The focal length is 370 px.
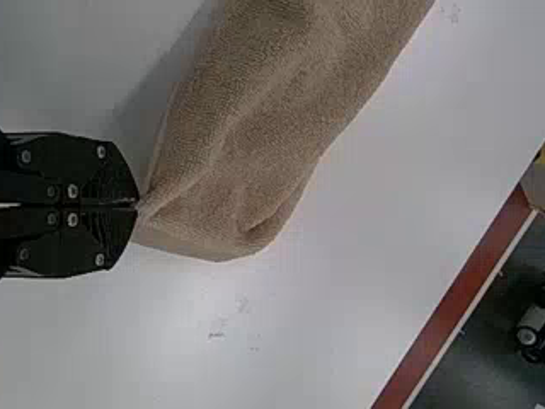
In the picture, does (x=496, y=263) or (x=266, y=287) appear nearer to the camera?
(x=266, y=287)

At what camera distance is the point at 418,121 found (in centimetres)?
35.5

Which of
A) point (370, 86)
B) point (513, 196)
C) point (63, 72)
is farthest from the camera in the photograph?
point (513, 196)

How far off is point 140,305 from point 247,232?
0.301ft

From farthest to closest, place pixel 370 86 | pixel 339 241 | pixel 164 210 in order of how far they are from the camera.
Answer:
pixel 339 241 > pixel 370 86 > pixel 164 210

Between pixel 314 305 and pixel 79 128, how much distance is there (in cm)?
26.3

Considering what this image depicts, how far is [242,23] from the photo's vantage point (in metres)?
0.214

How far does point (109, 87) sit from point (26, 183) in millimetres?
91

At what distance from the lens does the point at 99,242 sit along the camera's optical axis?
16.4 cm

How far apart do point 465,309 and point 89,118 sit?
9.705ft

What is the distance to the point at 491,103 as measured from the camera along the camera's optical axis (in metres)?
0.413

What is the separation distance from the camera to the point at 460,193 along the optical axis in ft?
1.453

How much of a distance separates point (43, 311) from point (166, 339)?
0.092 m

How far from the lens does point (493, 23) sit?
0.367 m

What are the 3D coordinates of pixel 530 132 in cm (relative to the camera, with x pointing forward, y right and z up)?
(48.8, 33.6, 9.4)

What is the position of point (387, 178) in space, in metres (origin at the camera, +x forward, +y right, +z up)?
(0.359, 0.110, 0.025)

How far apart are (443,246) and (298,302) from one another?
0.224m

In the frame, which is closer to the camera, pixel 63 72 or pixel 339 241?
pixel 63 72

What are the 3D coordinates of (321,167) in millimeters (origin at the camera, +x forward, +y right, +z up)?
(306, 40, 30)

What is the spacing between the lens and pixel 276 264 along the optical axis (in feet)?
1.041

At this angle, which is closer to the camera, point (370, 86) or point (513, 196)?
point (370, 86)

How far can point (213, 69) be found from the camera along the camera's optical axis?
212 millimetres

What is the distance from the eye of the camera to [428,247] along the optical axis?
0.445m
